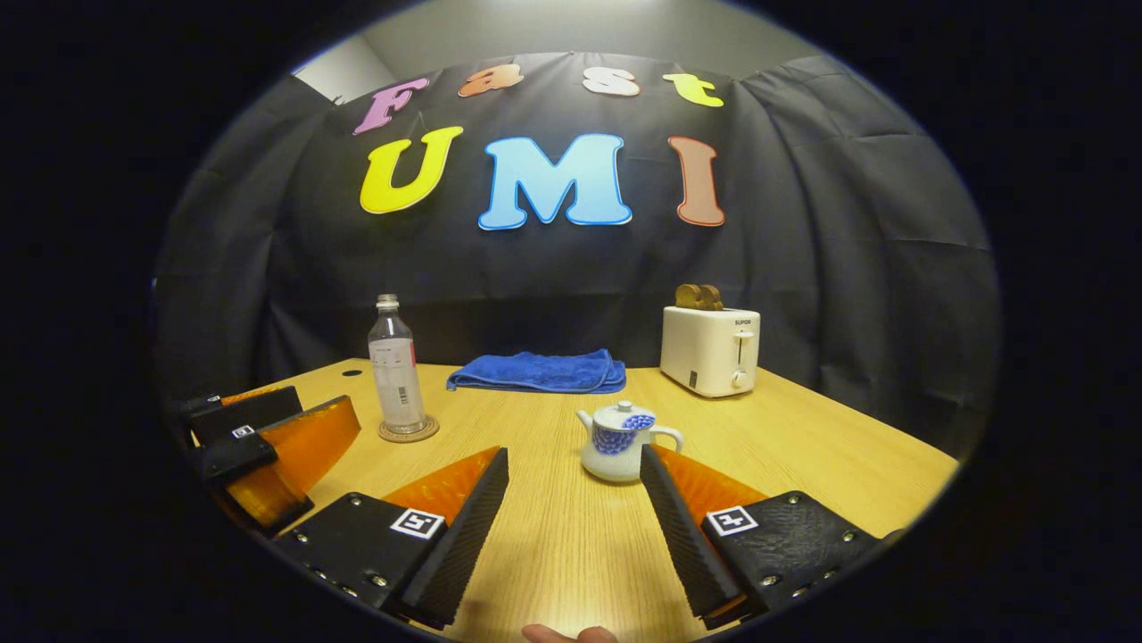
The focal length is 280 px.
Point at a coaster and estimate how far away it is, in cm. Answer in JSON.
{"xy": [430, 430], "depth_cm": 32.9}
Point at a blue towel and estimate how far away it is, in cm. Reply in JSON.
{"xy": [581, 373], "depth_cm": 54.5}
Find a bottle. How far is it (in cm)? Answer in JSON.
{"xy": [390, 336], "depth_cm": 28.7}
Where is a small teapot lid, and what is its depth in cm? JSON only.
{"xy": [620, 416], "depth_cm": 24.5}
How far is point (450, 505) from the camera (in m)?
0.081
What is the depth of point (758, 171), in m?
0.593
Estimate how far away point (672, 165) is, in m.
0.597
